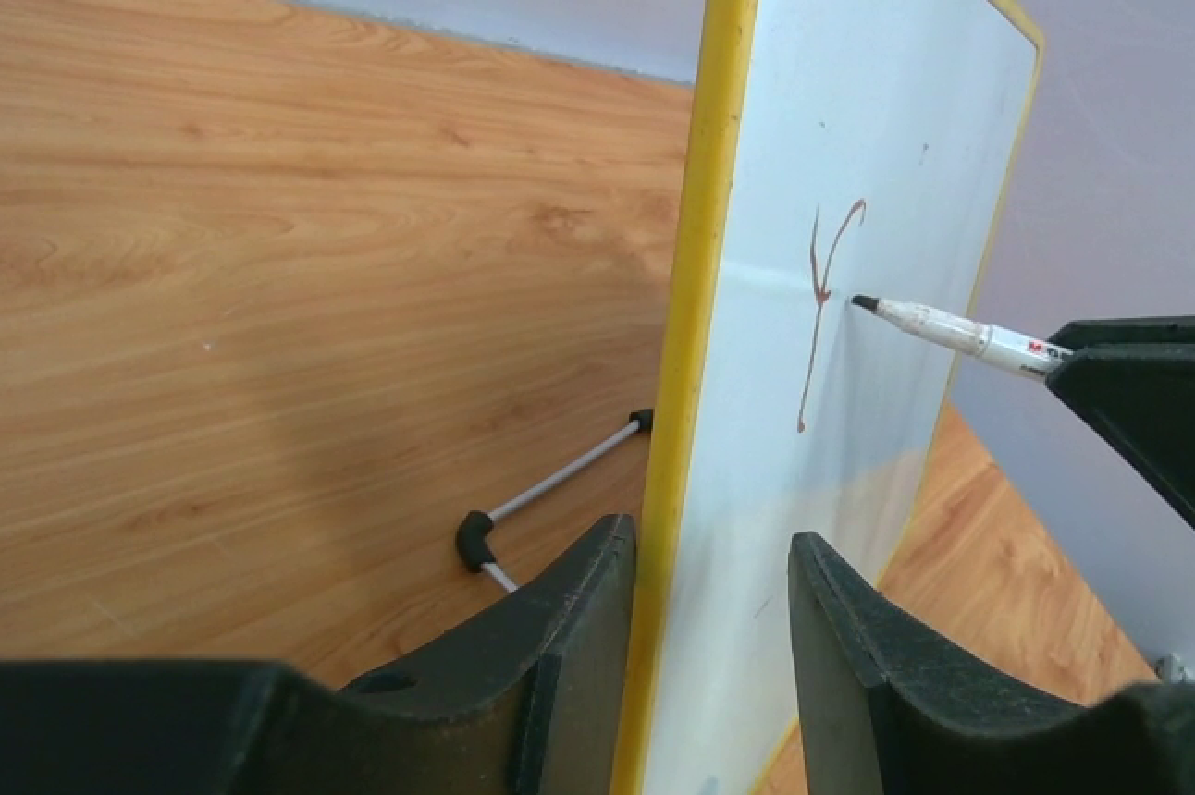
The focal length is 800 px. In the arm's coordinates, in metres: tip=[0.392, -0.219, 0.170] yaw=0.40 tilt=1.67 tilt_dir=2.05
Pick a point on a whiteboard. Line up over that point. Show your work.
Whiteboard: at (875, 178)
Spot straight below the gripper: (705, 544)
Gap right in the picture ~ 0.008 m
Gap up in the picture ~ 0.081 m
Picture right, in the arm's axes = (cos(yaw), sin(yaw)) = (cos(0.40), sin(0.40)) = (0.921, 0.389)
Picture up, in the arm's axes = (-sin(yaw), cos(yaw)) = (-0.389, 0.921)
Move = gap right * picture right + gap up * picture up = 0.008 * (0.921, 0.389) + 0.081 * (-0.389, 0.921) = (-0.024, 0.078) m
New position = tip + move = (0.392, -0.219) + (-0.024, 0.078) = (0.368, -0.141) m
Distance to move = sqrt((-0.024)**2 + 0.078**2) = 0.082 m
Lined up to begin with (within 0.02 m)? 0.082 >= 0.02, so no
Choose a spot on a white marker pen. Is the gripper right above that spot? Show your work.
White marker pen: at (948, 330)
Spot straight below the gripper: (705, 544)
Gap right in the picture ~ 0.047 m
Gap up in the picture ~ 0.071 m
Picture right, in the arm's axes = (cos(yaw), sin(yaw)) = (cos(0.40), sin(0.40)) = (0.921, 0.389)
Picture up, in the arm's axes = (-sin(yaw), cos(yaw)) = (-0.389, 0.921)
Move = gap right * picture right + gap up * picture up = 0.047 * (0.921, 0.389) + 0.071 * (-0.389, 0.921) = (0.016, 0.084) m
New position = tip + move = (0.392, -0.219) + (0.016, 0.084) = (0.408, -0.135) m
Distance to move = sqrt(0.016**2 + 0.084**2) = 0.086 m
Lined up (within 0.02 m)? 0.086 >= 0.02, so no
